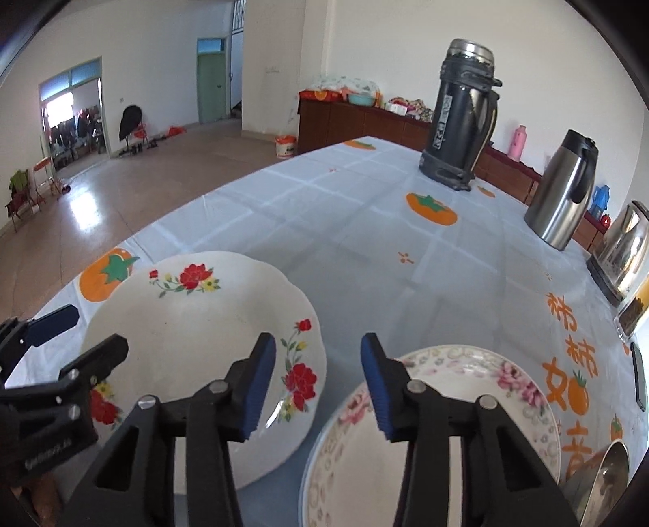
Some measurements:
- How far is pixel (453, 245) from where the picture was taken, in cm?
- 27.9 cm
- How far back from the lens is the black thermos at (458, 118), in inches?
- 13.5 in
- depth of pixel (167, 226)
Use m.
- 0.264 m
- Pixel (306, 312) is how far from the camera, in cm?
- 15.6 cm
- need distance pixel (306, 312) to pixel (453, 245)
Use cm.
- 22.6 cm
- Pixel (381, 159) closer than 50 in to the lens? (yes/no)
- yes
